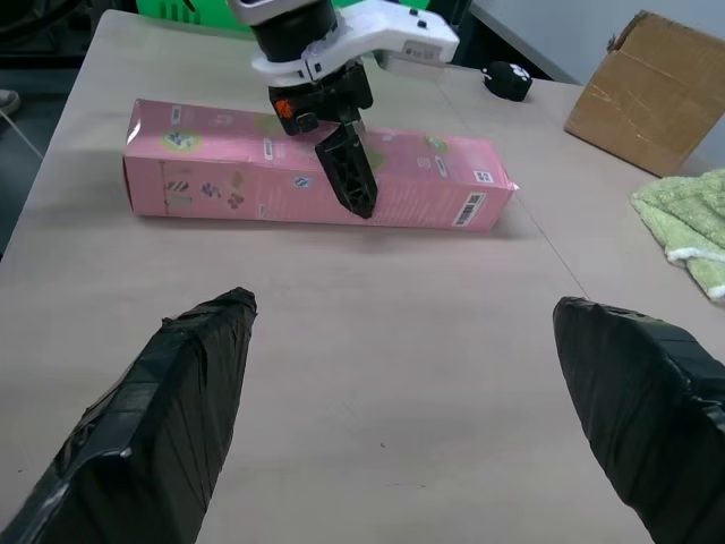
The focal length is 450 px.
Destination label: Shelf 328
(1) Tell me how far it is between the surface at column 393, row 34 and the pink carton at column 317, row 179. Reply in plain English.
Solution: I get 0.101 m.
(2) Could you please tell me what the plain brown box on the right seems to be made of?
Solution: Cardboard
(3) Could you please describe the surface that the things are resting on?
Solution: A pale, light-coloured tabletop
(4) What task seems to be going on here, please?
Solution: Handling a pink box with a robot arm
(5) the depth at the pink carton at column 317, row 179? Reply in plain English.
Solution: 0.305 m from the camera.
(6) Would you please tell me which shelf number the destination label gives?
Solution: The destination label gives shelf 328.
